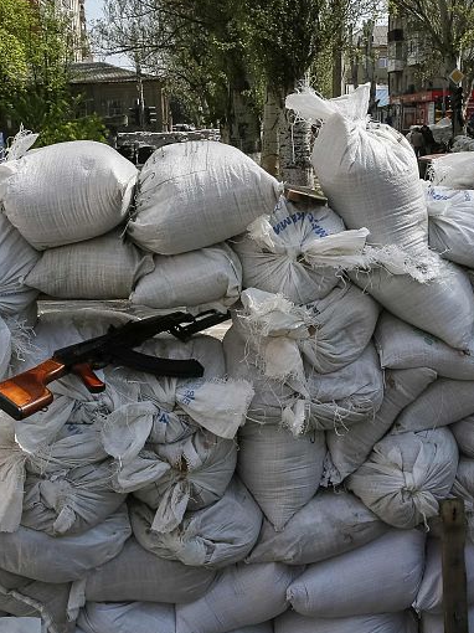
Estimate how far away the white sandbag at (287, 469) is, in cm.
248.4
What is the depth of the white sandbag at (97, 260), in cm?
230.3
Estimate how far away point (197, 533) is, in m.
2.402
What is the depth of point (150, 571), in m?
2.416
